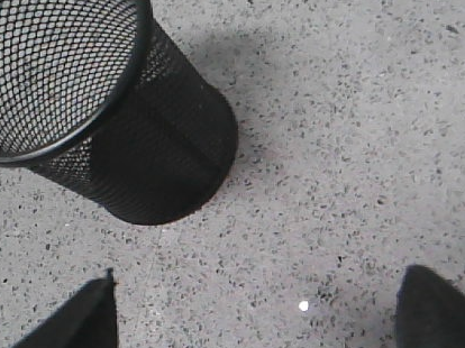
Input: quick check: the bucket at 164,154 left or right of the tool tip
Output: In the photo, the bucket at 164,154 is found to the left of the gripper.
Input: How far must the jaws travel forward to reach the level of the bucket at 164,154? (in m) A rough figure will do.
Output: The forward offset of the bucket at 164,154 from the gripper's fingertips along the approach axis is 0.11 metres.
